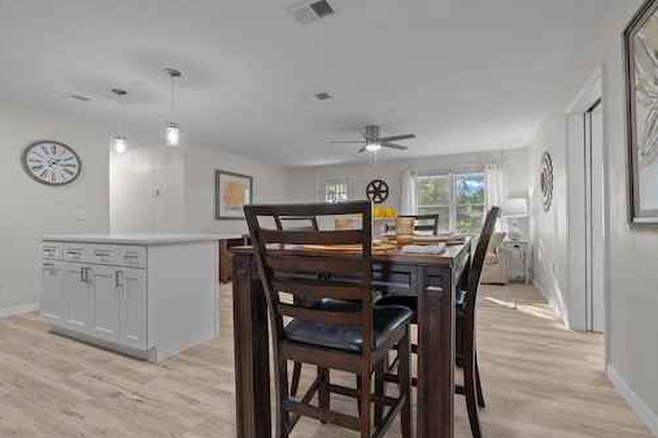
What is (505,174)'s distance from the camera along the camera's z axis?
605cm

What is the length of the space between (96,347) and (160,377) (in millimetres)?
952

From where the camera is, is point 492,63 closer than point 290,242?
No

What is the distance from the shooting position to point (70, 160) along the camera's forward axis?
4435 millimetres

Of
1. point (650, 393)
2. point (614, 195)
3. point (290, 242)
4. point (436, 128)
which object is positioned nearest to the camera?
point (290, 242)

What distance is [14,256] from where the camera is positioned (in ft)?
12.9

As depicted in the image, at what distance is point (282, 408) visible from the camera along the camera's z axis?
3.82 ft

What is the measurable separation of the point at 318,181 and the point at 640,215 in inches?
263

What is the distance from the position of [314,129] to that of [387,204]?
9.46ft

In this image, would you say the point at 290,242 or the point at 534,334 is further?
the point at 534,334

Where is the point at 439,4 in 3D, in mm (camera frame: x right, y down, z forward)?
(699, -1330, 2140)

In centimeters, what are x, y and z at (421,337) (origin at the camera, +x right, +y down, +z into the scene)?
(30, 38, 106)

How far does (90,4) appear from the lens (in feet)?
7.28

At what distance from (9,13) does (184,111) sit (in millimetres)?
1894

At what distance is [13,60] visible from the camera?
2972 millimetres

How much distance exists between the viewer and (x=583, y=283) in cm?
284

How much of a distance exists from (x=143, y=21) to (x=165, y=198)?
3.92m

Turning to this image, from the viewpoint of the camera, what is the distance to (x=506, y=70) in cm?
301

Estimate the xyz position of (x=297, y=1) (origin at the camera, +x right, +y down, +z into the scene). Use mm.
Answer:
(-180, -1334, 2169)

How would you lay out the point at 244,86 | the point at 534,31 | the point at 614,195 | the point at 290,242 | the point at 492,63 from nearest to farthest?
the point at 290,242, the point at 614,195, the point at 534,31, the point at 492,63, the point at 244,86

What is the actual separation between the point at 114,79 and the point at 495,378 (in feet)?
13.1

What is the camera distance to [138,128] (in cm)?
489

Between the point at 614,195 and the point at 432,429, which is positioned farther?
the point at 614,195
